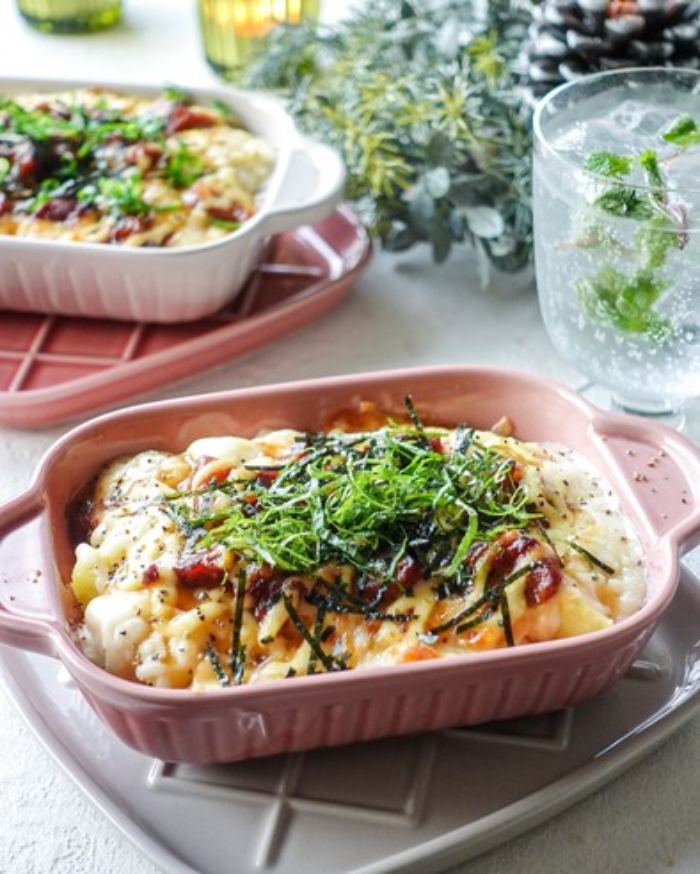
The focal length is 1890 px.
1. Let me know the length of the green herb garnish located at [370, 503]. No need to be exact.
About 9 cm
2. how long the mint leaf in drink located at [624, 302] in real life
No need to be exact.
About 3 cm
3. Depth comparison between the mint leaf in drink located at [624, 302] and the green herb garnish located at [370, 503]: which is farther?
The mint leaf in drink
